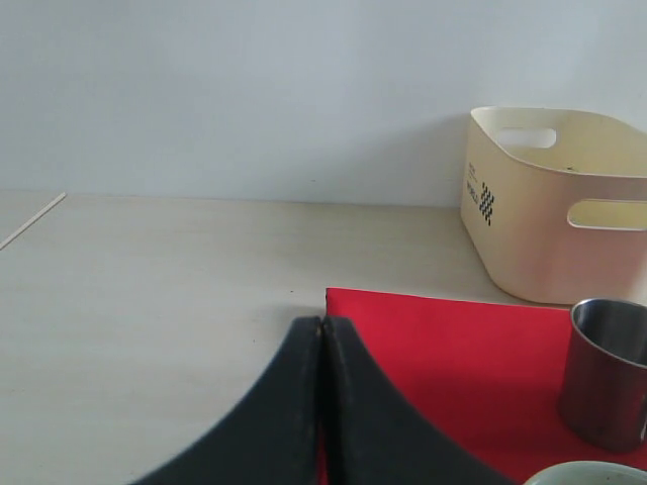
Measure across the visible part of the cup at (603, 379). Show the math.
Actual size ≈ 10.1 cm
Edges: (603, 299), (603, 448)
Apparent size = 448 - 299 = 149 px
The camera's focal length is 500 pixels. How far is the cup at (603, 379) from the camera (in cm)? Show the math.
Depth = focal length × actual size / apparent size = 500 × 10.1 / 149 = 33.9 cm
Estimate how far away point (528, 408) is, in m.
0.36
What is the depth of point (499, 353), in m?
0.42
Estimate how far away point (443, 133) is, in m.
0.66
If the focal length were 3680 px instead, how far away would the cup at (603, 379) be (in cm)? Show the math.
Depth = focal length × actual size / apparent size = 3680 × 10.1 / 149 = 249.4 cm
